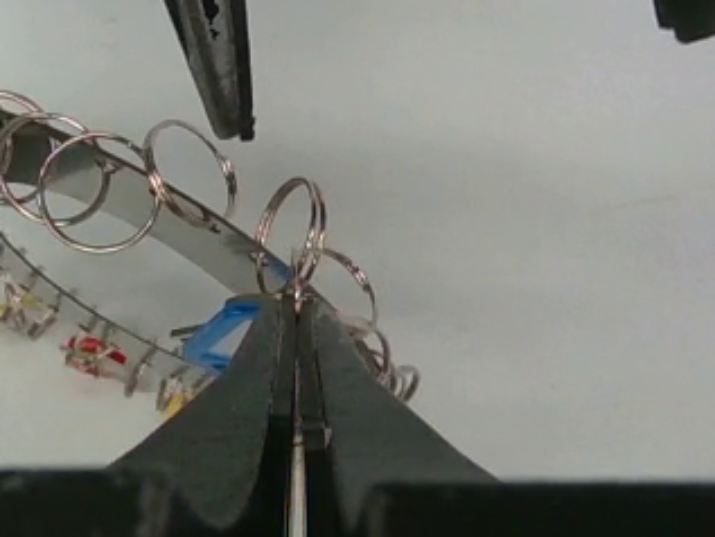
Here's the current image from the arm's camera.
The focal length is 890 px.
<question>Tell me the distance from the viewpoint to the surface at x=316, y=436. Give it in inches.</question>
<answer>3.5 inches.</answer>
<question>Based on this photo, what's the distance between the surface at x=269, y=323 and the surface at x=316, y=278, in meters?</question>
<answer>0.278 meters.</answer>
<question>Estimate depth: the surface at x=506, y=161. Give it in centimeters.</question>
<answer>46.3 centimeters.</answer>
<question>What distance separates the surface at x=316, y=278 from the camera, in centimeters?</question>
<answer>40.8 centimeters.</answer>
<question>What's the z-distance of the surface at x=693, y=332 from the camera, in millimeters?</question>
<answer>482 millimeters.</answer>
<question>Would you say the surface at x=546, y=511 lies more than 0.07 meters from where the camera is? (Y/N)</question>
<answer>N.</answer>
